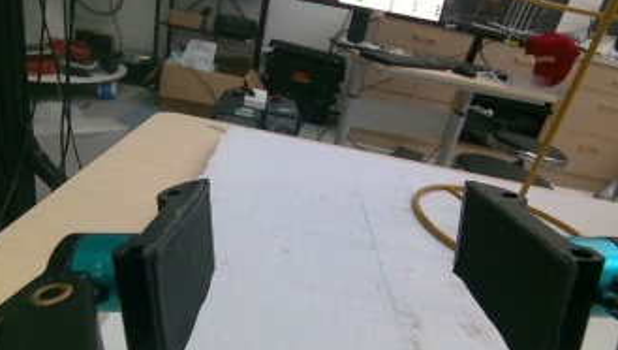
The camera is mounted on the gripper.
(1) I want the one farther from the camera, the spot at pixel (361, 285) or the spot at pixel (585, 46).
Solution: The spot at pixel (585, 46) is further away.
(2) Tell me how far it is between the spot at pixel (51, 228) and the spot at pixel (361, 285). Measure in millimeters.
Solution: The distance is about 197 mm.
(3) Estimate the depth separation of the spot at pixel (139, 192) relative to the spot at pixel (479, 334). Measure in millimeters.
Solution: Close to 99 mm.
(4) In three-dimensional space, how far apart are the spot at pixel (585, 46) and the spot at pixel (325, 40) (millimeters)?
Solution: Looks like 1769 mm.
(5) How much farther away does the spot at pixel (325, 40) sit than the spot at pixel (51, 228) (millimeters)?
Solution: Roughly 2941 mm.
